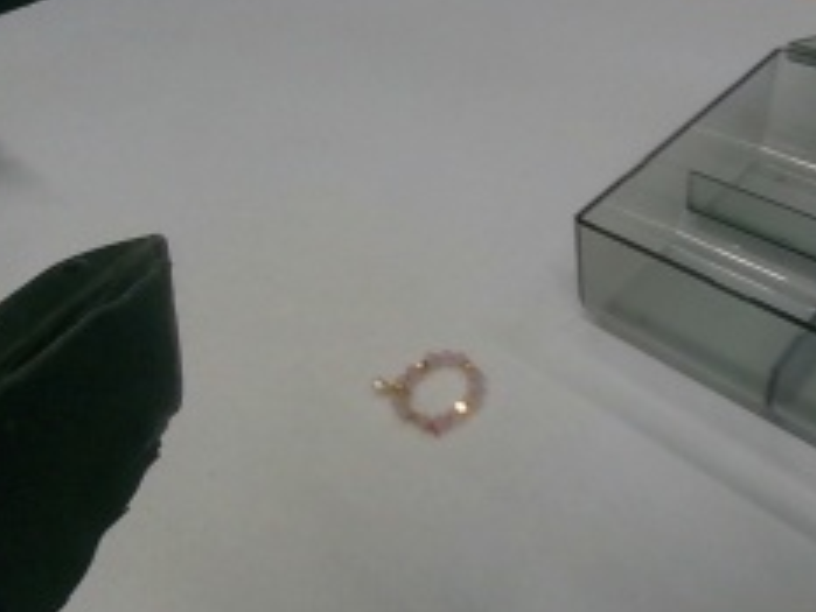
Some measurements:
What's the small beaded trinket's width?
[a] 14 millimetres
[b] 55 millimetres
[c] 110 millimetres
[d] 28 millimetres

[d] 28 millimetres

Report the depth value at the small beaded trinket.
[a] 235 millimetres
[b] 115 millimetres

[a] 235 millimetres

